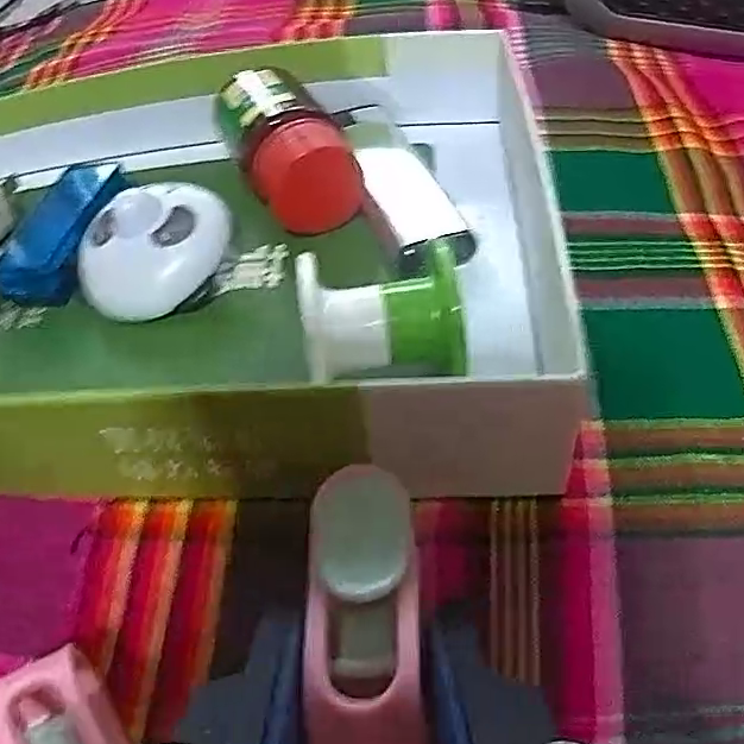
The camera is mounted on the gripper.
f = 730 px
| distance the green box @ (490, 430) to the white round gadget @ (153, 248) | 0.101 meters |
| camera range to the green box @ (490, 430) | 0.126 meters |
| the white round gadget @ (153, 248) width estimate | 0.043 meters |
